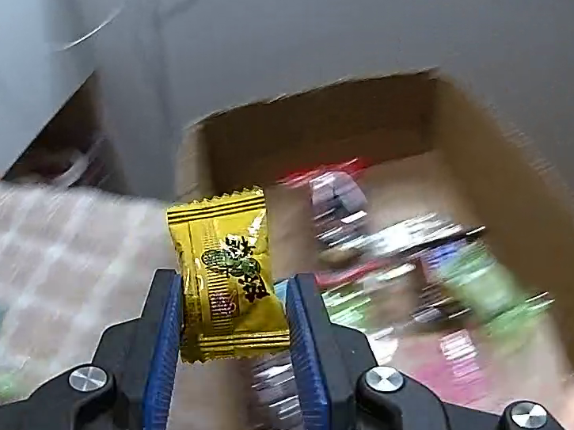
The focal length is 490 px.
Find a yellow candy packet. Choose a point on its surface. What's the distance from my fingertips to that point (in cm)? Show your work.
Where the fingertips would meet: at (232, 297), depth ≈ 12.9 cm
Yellow candy packet: at (232, 314), depth ≈ 12.1 cm
Ahead = object depth − fingertip depth = 12.1 − 12.9 = -0.8 cm
Right of the fingertips ≈ 0.0 cm
Down from the fingertips ≈ 0.2 cm
Distance = √(ahead² + right² + down²) = √((-0.8)² + 0.0² + 0.2²) = 0.8 cm
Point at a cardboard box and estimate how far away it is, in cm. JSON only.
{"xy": [439, 154], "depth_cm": 30.5}
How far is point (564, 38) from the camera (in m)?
0.514
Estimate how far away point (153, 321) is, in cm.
9.7
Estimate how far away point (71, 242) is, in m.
0.313
